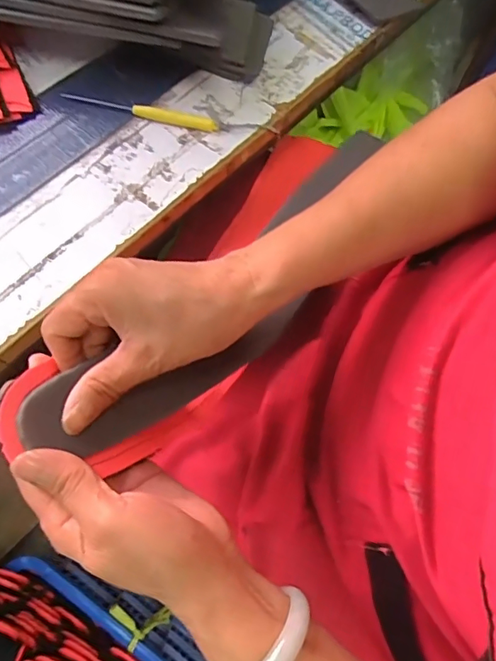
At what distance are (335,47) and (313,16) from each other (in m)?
0.04

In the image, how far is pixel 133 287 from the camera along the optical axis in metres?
0.26

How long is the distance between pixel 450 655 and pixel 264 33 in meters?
0.51

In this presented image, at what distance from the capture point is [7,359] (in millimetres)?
374

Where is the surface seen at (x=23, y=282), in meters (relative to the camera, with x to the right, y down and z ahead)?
(-0.176, -0.037, 0.380)

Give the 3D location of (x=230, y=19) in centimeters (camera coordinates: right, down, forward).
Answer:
(-1.5, -27.8, 43.3)

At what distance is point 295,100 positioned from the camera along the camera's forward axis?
456mm

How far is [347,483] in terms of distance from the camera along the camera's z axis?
1.060 feet

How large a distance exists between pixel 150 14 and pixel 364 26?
0.23m

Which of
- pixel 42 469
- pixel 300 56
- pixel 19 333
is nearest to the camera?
pixel 42 469

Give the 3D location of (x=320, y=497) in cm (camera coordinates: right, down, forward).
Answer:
(5.1, 11.7, 33.9)

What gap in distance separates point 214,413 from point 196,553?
0.587 ft

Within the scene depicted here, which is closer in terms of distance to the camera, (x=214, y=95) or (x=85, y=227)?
(x=85, y=227)

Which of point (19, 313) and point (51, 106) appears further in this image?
point (51, 106)

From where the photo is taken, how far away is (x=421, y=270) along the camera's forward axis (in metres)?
0.35

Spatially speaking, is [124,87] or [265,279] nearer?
[265,279]

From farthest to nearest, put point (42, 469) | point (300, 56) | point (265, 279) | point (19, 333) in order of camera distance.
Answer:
1. point (300, 56)
2. point (19, 333)
3. point (265, 279)
4. point (42, 469)

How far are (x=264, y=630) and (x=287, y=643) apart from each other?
1.3 cm

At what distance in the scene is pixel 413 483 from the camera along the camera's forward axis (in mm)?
277

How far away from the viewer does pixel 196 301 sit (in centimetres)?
26.1

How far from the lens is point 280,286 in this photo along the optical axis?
0.907ft

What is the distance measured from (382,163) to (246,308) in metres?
0.13

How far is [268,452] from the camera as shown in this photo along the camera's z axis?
1.252 feet
